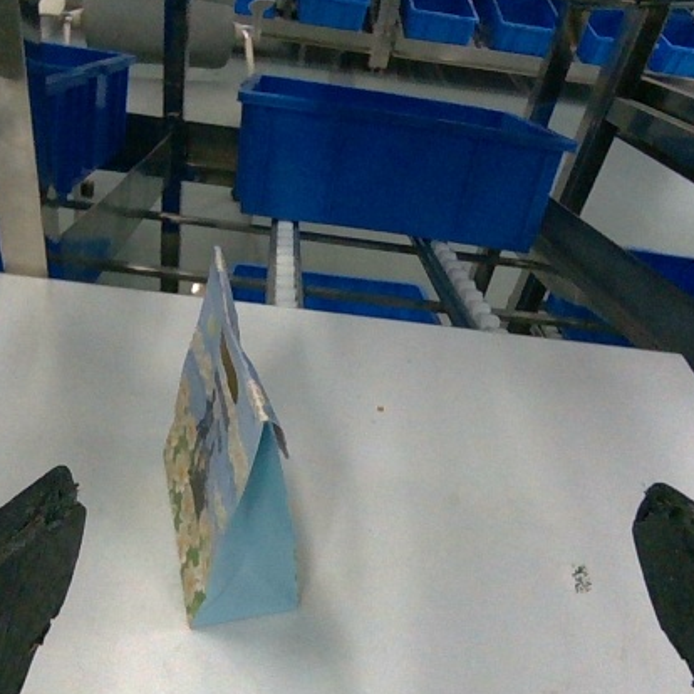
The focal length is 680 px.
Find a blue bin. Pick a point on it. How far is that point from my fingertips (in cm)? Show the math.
Where the fingertips would meet: at (358, 493), depth ≈ 10.1 cm
Blue bin: at (329, 153), depth ≈ 93.2 cm
Forward = object depth - fingertip depth = 93.2 - 10.1 = 83.1 cm
Right of the fingertips ≈ 3.4 cm
Down from the fingertips ≈ -28.2 cm
Distance = √(forward² + right² + down²) = √(83.1² + 3.4² + (-28.2)²) = 87.8 cm
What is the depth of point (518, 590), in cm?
38.2
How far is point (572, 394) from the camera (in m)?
0.536
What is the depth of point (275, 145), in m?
0.928
